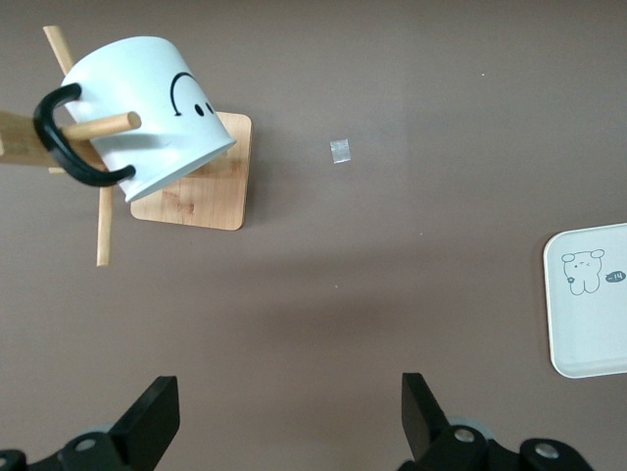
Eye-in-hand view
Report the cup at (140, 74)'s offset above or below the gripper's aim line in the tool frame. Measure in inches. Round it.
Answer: up: 6 inches
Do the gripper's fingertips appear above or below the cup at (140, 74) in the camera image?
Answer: below
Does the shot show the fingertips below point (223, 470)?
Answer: no
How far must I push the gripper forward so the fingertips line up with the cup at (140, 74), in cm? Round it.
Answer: 9 centimeters
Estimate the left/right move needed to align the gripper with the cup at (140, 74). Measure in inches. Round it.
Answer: left: 4 inches
